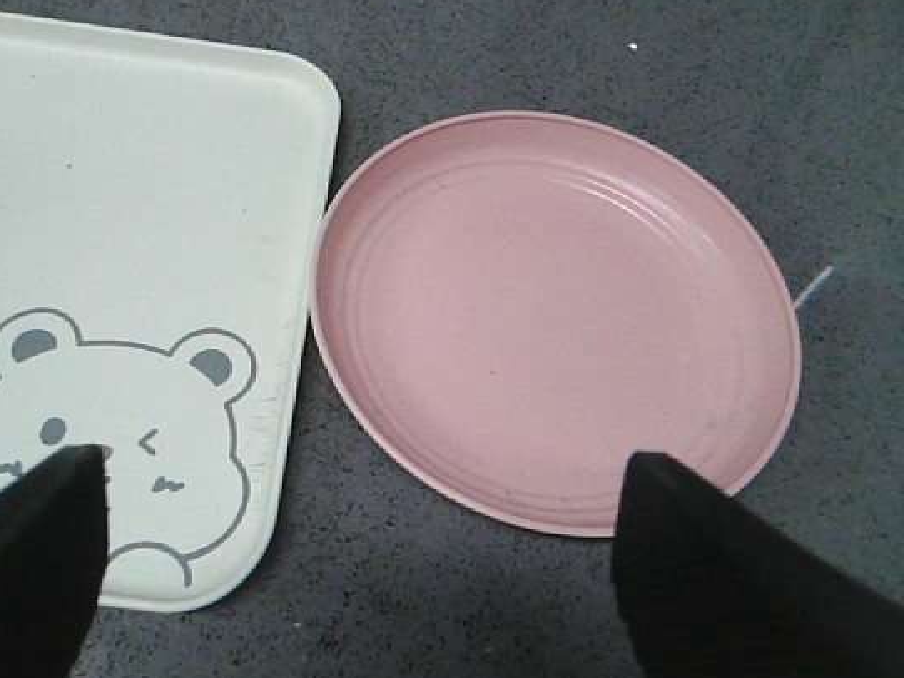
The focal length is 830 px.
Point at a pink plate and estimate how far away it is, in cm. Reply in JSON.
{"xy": [545, 304], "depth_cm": 36.1}
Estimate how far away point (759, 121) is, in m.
0.442
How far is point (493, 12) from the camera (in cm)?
46.9
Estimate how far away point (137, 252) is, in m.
0.355
